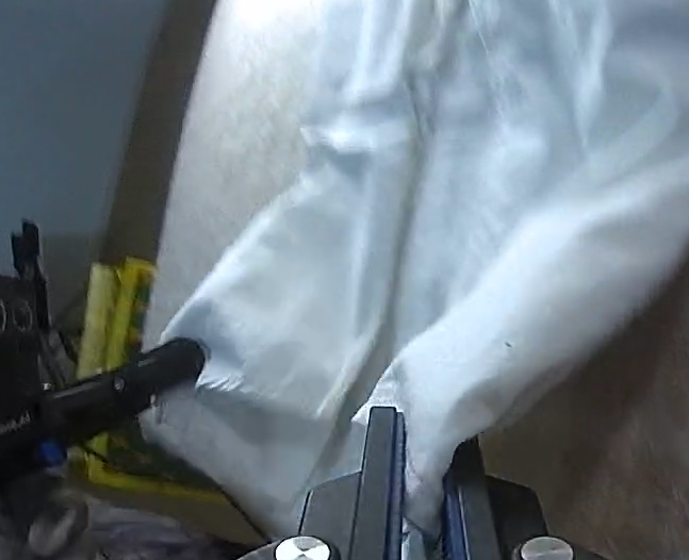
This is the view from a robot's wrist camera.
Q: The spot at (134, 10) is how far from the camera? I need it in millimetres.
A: That's 2468 millimetres.
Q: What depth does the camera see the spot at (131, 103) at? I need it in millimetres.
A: It's 2541 millimetres away.
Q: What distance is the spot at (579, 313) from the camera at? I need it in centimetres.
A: Looks like 12.2 centimetres.
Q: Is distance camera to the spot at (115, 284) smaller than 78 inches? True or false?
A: true
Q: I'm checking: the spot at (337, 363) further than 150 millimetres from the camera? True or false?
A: true
